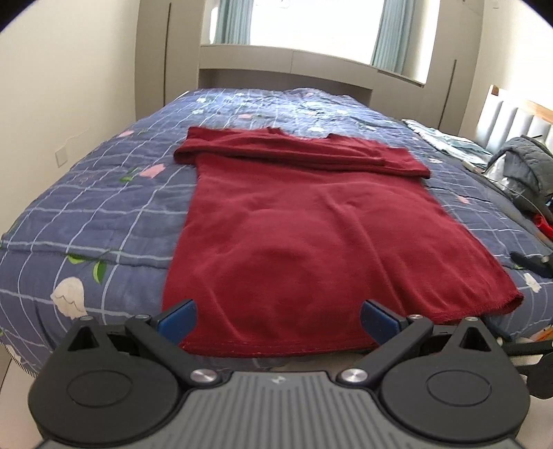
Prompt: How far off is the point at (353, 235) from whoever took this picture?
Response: 10.2 inches

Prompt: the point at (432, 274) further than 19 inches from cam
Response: Nope

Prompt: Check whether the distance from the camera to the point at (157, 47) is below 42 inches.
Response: Nope

